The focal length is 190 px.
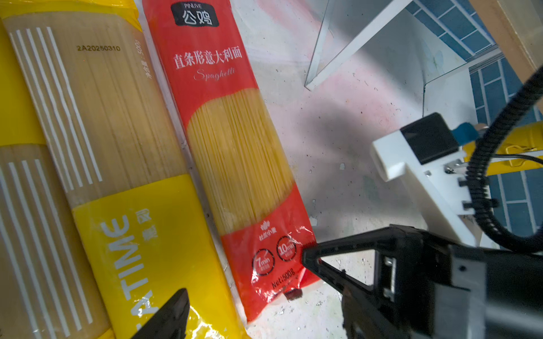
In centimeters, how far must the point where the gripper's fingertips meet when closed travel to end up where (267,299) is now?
7.1

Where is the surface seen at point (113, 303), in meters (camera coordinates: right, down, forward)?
(-0.101, 0.073, 0.127)

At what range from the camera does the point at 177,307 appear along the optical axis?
81 mm

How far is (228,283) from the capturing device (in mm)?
187

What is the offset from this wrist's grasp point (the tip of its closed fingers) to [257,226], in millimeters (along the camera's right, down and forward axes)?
(-5, -19, 65)

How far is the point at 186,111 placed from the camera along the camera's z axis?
16.7cm

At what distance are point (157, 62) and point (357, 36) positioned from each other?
0.20 metres

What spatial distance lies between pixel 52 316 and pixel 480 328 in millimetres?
229

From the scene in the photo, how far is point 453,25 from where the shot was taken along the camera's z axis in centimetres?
52.0

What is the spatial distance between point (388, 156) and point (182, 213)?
0.16 m

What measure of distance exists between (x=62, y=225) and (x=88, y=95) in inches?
3.53

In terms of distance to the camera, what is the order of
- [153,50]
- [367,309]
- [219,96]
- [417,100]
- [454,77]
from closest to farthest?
1. [367,309]
2. [219,96]
3. [153,50]
4. [417,100]
5. [454,77]

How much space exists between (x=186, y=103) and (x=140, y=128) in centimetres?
4.2

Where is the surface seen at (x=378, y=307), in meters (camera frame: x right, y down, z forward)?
(0.072, 0.072, 0.120)

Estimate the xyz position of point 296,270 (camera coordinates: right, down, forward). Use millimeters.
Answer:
(27, 67, 160)

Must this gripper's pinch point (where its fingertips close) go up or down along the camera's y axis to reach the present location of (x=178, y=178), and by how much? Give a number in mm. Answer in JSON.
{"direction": "up", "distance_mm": 56}

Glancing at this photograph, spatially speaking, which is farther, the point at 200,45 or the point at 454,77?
the point at 454,77

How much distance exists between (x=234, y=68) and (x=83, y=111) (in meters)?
0.12

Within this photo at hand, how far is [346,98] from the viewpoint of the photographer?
1.009 feet

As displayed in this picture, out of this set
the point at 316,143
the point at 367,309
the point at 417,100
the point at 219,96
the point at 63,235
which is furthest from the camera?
the point at 417,100

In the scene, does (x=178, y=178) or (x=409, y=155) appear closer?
(x=409, y=155)

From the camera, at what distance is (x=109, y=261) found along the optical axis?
5.12 inches

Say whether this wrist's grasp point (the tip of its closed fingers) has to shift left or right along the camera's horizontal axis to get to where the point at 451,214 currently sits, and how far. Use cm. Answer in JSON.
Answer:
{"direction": "right", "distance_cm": 11.2}

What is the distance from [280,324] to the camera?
0.664ft

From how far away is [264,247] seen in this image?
6.21 inches

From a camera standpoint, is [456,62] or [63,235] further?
[456,62]

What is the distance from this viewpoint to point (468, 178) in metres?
0.12
